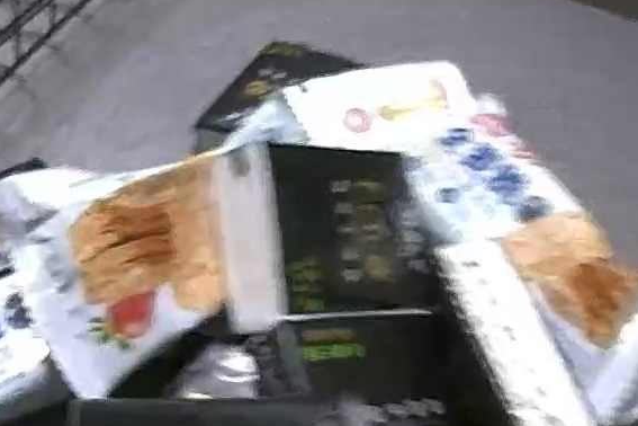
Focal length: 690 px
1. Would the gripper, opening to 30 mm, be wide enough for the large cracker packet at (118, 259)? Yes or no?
no
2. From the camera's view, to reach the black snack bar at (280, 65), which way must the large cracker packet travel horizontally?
right
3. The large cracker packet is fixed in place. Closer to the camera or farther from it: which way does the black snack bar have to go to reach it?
closer
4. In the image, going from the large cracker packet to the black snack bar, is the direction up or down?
up
